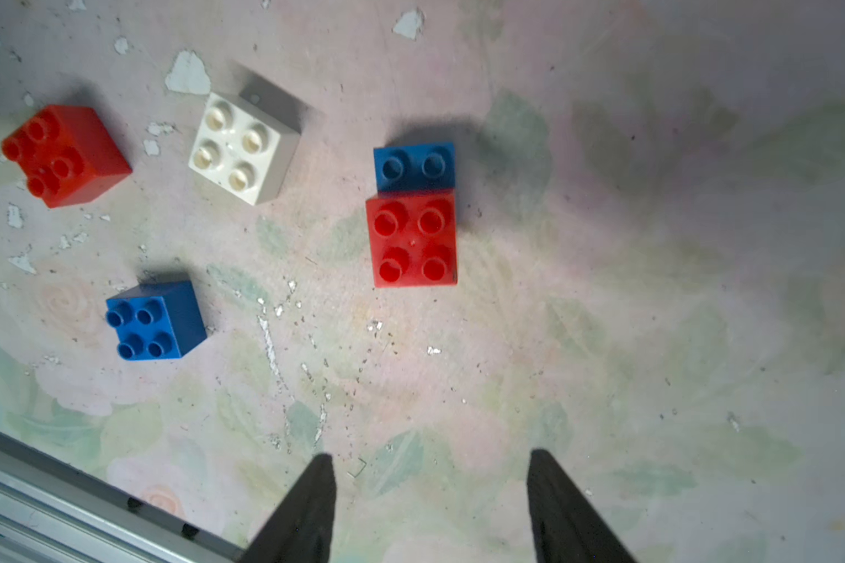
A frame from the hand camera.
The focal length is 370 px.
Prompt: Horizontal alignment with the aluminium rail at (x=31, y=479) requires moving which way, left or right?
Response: left

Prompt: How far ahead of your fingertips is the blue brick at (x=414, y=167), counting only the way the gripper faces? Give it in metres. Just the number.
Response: 0.084

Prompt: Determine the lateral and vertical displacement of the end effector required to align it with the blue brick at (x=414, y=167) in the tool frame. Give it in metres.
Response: 0.003 to the left and 0.050 up

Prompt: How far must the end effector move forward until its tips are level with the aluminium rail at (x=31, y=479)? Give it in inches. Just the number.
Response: 3.8

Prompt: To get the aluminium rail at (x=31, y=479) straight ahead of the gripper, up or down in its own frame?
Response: down

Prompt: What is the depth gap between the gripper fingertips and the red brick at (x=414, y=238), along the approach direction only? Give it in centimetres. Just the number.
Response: 6.1

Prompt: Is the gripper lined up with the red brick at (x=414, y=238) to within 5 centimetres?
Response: Yes.

